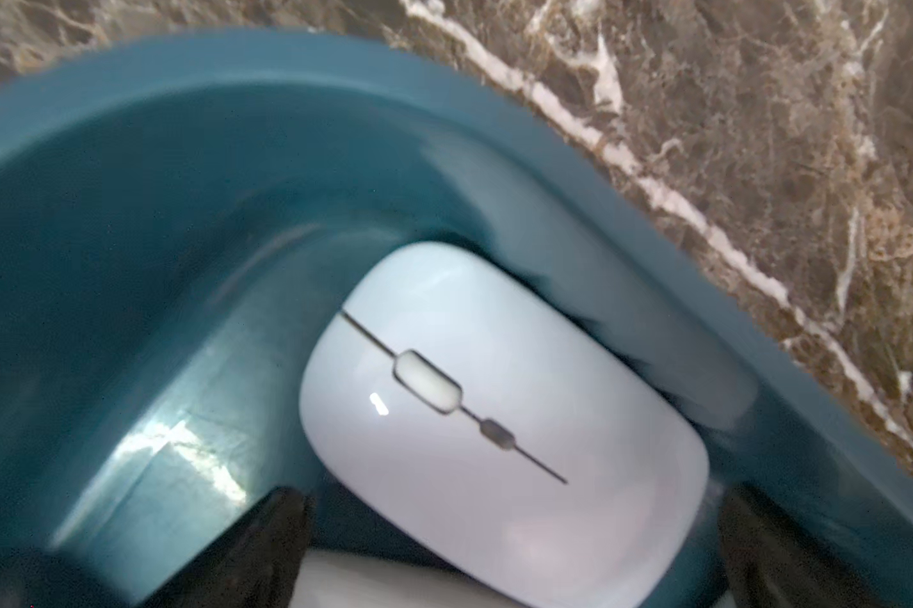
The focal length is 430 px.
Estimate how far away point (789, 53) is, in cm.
14.0
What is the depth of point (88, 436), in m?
0.094
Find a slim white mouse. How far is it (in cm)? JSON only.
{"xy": [479, 421], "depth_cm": 9.3}
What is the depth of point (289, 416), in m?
0.106
